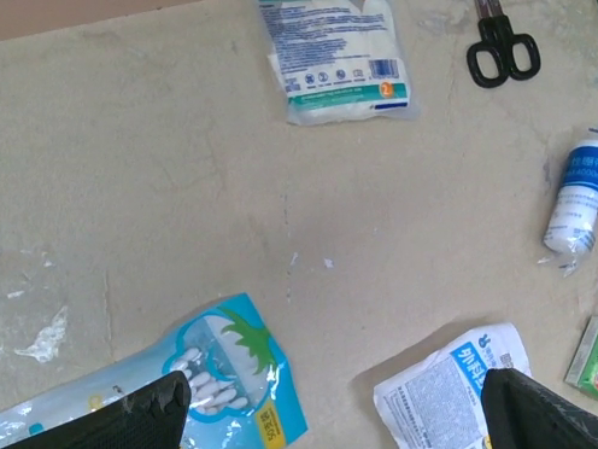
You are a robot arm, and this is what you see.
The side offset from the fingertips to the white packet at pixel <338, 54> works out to 1.3cm left.
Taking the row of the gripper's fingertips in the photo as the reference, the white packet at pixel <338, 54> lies above it.
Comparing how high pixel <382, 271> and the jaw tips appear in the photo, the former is higher.
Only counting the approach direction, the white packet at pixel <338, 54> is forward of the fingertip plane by 23.2cm.
